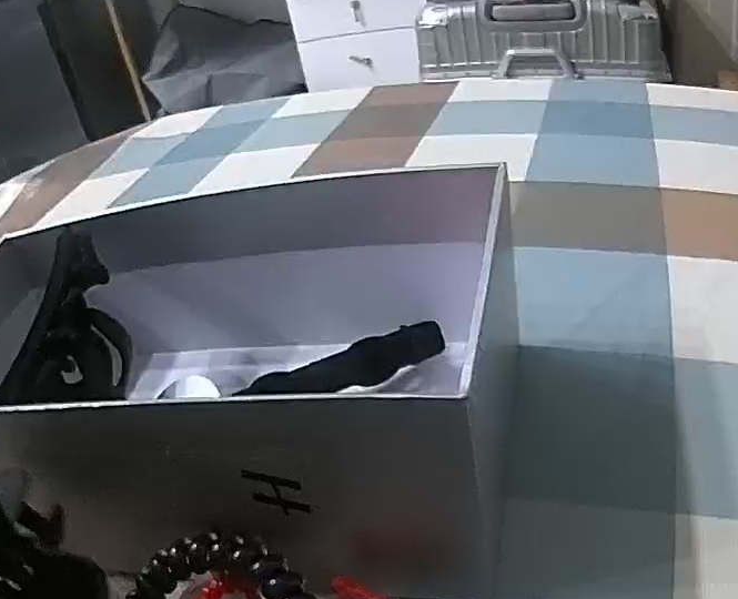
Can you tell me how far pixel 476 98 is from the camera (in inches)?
17.15

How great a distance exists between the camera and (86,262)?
20.6 centimetres

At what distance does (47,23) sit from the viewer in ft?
5.562

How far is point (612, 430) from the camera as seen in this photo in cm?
18.0

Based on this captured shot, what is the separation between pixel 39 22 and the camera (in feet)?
5.532

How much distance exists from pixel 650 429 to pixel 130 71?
1.976 m

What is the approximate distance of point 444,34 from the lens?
1287mm

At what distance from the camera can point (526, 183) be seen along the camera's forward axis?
31.7cm

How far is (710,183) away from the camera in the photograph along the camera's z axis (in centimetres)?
29.5

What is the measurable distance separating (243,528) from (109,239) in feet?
0.419

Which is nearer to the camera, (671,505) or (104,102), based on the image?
(671,505)

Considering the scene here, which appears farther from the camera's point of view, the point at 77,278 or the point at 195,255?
the point at 195,255

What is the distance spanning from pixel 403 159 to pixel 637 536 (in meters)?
0.259

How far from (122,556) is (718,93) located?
1.423ft

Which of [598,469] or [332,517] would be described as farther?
[598,469]

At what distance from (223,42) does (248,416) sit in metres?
2.021

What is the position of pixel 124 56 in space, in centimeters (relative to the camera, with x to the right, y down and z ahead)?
(-69.6, -74.0, 181.8)

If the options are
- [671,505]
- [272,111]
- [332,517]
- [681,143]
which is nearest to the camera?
[332,517]

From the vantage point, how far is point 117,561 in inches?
6.51

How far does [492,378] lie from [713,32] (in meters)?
1.462

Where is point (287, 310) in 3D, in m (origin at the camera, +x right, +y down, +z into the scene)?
(-0.027, 0.003, 0.228)

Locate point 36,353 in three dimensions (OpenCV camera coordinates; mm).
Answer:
(-96, 10, 181)

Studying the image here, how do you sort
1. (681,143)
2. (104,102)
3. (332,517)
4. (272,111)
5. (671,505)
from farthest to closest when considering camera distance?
(104,102)
(272,111)
(681,143)
(671,505)
(332,517)
